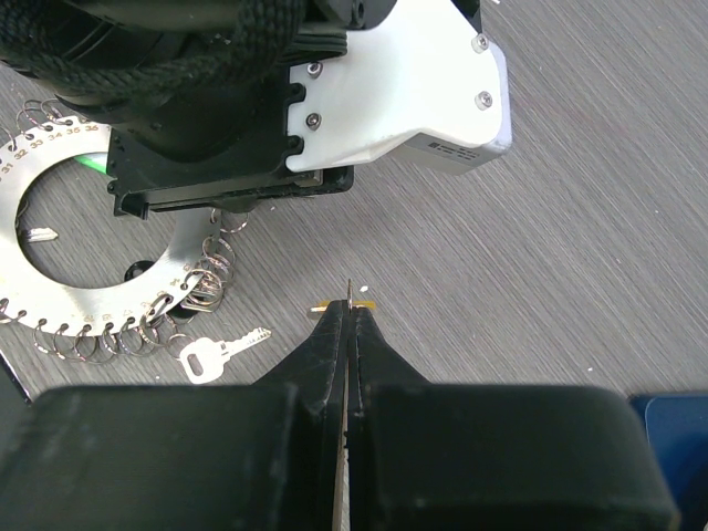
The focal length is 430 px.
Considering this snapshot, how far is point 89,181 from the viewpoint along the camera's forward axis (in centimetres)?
26.6

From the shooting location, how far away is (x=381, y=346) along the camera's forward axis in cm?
10.4

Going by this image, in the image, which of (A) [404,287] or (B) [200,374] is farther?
(A) [404,287]

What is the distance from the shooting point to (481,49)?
0.430ft

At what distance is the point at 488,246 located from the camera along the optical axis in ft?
1.025

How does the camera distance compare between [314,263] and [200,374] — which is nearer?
[200,374]

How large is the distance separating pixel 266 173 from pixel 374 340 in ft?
0.231

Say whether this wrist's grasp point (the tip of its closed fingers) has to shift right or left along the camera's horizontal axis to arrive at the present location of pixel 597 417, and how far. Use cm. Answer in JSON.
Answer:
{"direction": "right", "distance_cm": 2.1}

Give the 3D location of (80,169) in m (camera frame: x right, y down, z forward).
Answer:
(-0.171, -0.059, 0.266)

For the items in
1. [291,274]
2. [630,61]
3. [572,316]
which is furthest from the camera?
[630,61]

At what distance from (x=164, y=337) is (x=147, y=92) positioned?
172mm

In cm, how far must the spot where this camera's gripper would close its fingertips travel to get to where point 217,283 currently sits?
14.1

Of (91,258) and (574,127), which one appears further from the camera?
(574,127)

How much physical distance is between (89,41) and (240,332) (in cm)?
18.6

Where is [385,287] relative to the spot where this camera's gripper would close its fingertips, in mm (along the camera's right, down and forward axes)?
(23, -3, 139)

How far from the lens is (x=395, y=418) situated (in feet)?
0.109

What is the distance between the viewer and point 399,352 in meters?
0.279

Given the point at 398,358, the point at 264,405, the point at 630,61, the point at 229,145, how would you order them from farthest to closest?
the point at 630,61 → the point at 229,145 → the point at 398,358 → the point at 264,405

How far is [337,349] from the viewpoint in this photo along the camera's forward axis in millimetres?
102

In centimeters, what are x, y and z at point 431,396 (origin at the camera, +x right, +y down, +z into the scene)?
(0.6, 1.0, 3.4)

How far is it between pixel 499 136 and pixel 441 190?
0.183 m

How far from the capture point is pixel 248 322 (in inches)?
10.41

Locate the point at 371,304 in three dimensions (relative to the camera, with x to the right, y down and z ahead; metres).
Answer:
(0.010, 0.026, 0.283)

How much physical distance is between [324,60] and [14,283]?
0.221 meters

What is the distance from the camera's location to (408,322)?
11.24 inches

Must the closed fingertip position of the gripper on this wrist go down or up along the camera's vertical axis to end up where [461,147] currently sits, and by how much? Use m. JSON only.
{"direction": "up", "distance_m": 0.054}

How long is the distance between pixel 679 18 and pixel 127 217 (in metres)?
0.527
